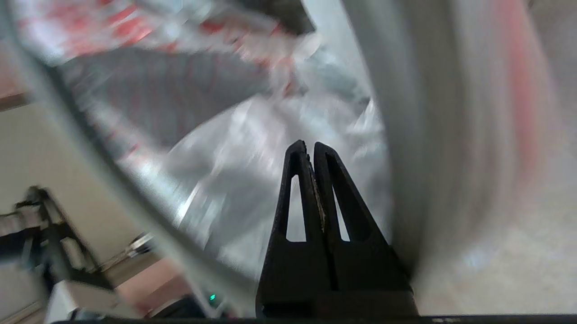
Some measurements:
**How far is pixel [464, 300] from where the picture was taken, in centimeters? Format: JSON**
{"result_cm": 41.9}

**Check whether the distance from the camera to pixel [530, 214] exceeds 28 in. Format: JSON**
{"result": false}

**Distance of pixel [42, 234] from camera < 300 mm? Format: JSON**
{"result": false}

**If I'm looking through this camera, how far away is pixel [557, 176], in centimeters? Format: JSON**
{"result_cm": 26.7}

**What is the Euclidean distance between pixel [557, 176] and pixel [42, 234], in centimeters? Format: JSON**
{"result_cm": 73.7}

